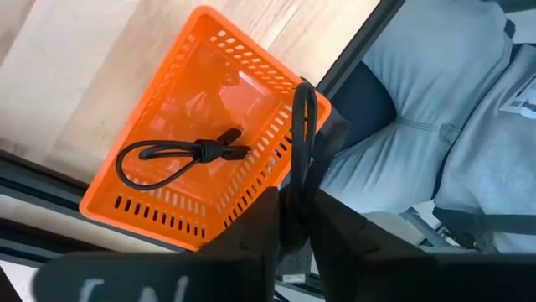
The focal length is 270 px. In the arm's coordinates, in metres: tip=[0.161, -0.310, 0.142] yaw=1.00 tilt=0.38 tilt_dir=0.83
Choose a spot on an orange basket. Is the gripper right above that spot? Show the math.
Orange basket: at (222, 86)
Where the gripper would land: (219, 112)
Offset right in the image ≈ 0.003 m
Offset up in the image ≈ 0.022 m
Image right, in the arm's axes = (cos(yaw), sin(yaw)) = (cos(1.00), sin(1.00)) = (0.540, 0.841)
Image up, in the arm's axes = (-sin(yaw), cos(yaw)) = (-0.841, 0.540)
Move = offset right · image right + offset up · image up = 0.003 · (0.540, 0.841) + 0.022 · (-0.841, 0.540) = (-0.017, 0.014) m
New position = tip + move = (0.161, -0.310) + (-0.017, 0.014) = (0.144, -0.296) m
Distance to move = √((-0.017)² + 0.014²) = 0.022 m
Lined up (within 0.02 m)? 0.022 ≥ 0.02, so no
